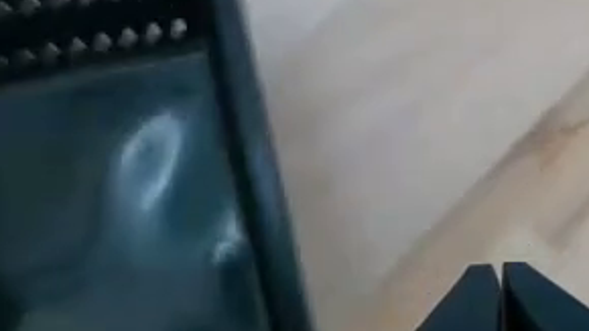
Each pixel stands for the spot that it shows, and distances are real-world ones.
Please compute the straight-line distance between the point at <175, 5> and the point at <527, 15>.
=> approx. 11.0 cm
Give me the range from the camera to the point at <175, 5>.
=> approx. 17.8 cm
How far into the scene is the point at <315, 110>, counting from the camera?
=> approx. 21.6 cm
